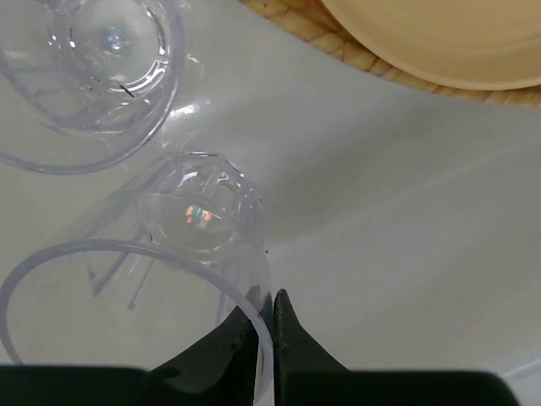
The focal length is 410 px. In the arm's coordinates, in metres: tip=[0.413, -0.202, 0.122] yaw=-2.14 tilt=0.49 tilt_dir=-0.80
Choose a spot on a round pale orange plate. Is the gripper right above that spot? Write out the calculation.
Round pale orange plate: at (492, 45)
Going straight down, the gripper lands at: (253, 210)
Error right in the image ~ 0.107 m
Error up in the image ~ 0.089 m
Image right, in the arm's axes = (cos(yaw), sin(yaw)) = (cos(-2.14), sin(-2.14)) = (-0.539, -0.842)
Image up, in the arm's axes = (-sin(yaw), cos(yaw)) = (0.842, -0.539)
Move = error right * image right + error up * image up = 0.107 * (-0.539, -0.842) + 0.089 * (0.842, -0.539) = (0.017, -0.138) m
Target = tip + move = (0.413, -0.202) + (0.017, -0.138) = (0.430, -0.340) m
Length of the move = sqrt(0.017**2 + (-0.138)**2) = 0.139 m
Lined up (within 0.02 m)? 0.139 >= 0.02, so no
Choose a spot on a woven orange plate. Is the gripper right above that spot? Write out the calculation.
Woven orange plate: at (307, 20)
Going straight down, the gripper lands at: (253, 210)
Error right in the image ~ 0.023 m
Error up in the image ~ 0.096 m
Image right, in the arm's axes = (cos(yaw), sin(yaw)) = (cos(-2.14), sin(-2.14)) = (-0.539, -0.842)
Image up, in the arm's axes = (-sin(yaw), cos(yaw)) = (0.842, -0.539)
Move = error right * image right + error up * image up = 0.023 * (-0.539, -0.842) + 0.096 * (0.842, -0.539) = (0.068, -0.071) m
Target = tip + move = (0.413, -0.202) + (0.068, -0.071) = (0.481, -0.273) m
Length of the move = sqrt(0.068**2 + (-0.071)**2) = 0.098 m
Lined up (within 0.02 m)? 0.098 >= 0.02, so no
